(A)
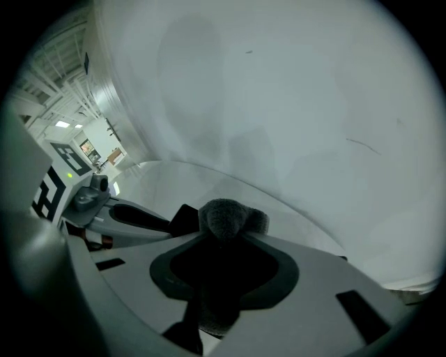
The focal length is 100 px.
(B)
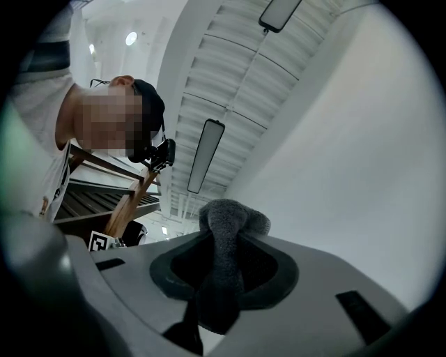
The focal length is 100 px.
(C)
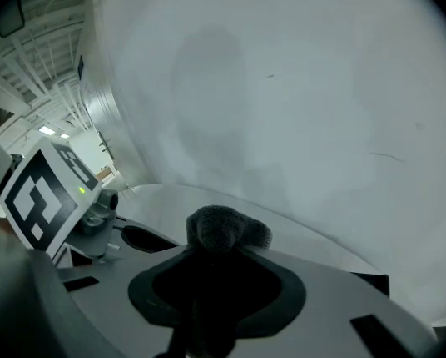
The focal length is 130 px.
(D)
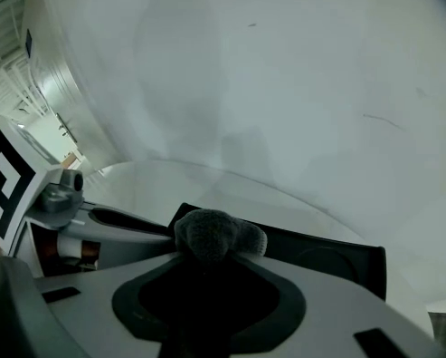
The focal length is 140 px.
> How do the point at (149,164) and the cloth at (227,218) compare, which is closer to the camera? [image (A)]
The cloth at (227,218).
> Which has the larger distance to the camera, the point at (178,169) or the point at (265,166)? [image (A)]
The point at (178,169).
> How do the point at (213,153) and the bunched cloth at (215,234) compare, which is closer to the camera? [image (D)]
The bunched cloth at (215,234).
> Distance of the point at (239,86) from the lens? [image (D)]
Approximately 17.3 centimetres.
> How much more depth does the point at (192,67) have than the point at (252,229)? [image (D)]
Approximately 6.8 centimetres.
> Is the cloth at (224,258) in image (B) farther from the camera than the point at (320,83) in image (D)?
No.
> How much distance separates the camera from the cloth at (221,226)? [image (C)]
Approximately 9.6 centimetres.
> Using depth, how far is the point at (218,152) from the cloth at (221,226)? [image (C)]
Approximately 20.9 centimetres.
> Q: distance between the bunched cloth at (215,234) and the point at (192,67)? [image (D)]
Approximately 23.7 centimetres.
